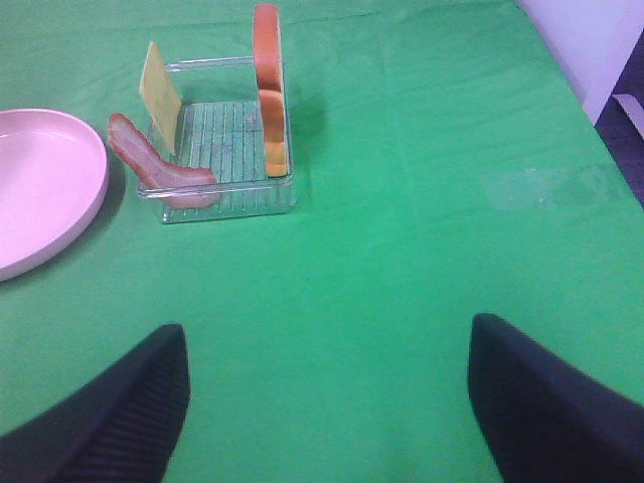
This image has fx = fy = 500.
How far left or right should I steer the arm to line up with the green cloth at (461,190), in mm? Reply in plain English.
138 millimetres to the right to line up with the green cloth.
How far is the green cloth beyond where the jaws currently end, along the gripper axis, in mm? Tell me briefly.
348 millimetres ahead.
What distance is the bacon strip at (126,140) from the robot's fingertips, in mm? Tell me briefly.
roughly 349 millimetres
